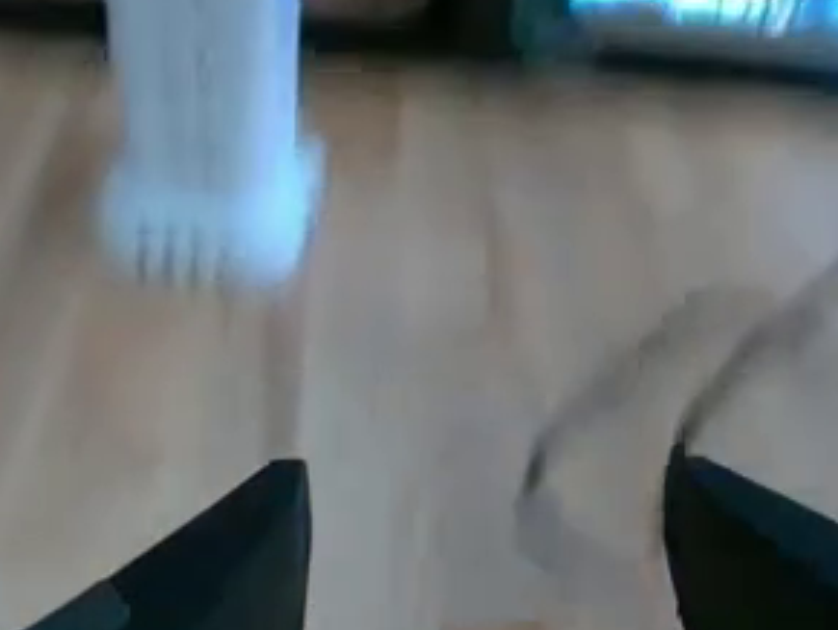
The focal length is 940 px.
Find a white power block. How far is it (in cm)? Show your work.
Position in the image: (218, 174)
Opposite edges: (111, 57), (296, 57)
Apparent size = 296 - 111 = 185 px
Real size ≈ 6.7 cm
Distance = focal length · real size / apparent size = 940 · 6.7 / 185 = 34.0 cm
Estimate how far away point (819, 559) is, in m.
0.078
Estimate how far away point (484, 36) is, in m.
0.546
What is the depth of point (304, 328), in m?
0.370
